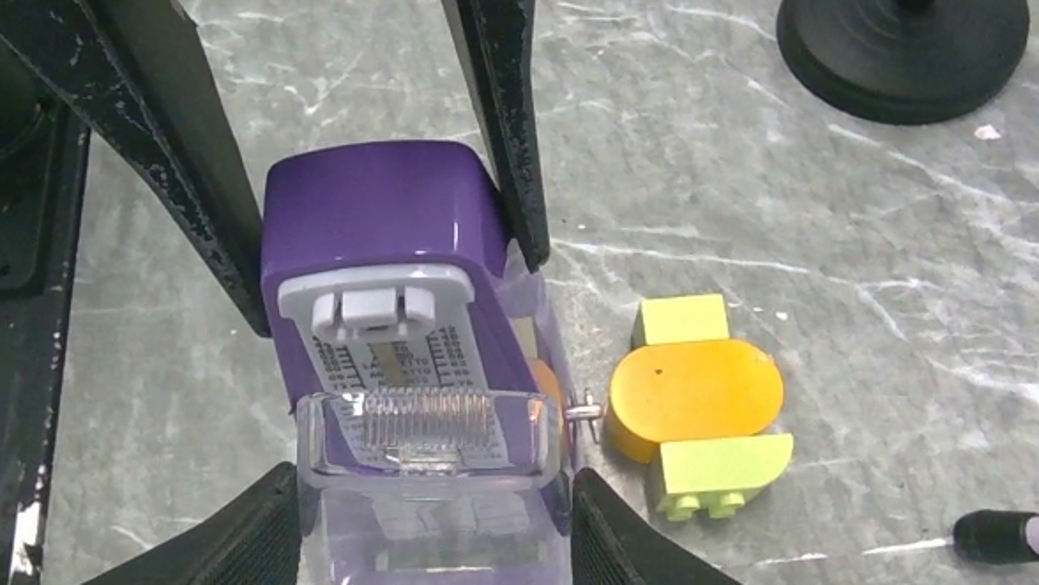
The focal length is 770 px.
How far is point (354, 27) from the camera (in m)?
0.41
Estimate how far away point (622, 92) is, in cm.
37.3
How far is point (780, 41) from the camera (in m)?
0.37
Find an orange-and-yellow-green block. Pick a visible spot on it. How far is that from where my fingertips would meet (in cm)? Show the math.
Where the fingertips would meet: at (436, 485), depth: about 14.9 cm
Orange-and-yellow-green block: at (693, 387), depth: about 28.5 cm
Forward = object depth - fingertip depth = 28.5 - 14.9 = 13.6 cm
Right of the fingertips: about 9.0 cm
Down from the fingertips: about -1.9 cm
Total distance = sqrt(forward^2 + right^2 + down^2) = sqrt(13.6^2 + 9.0^2 + (-1.9)^2) = 16.4 cm
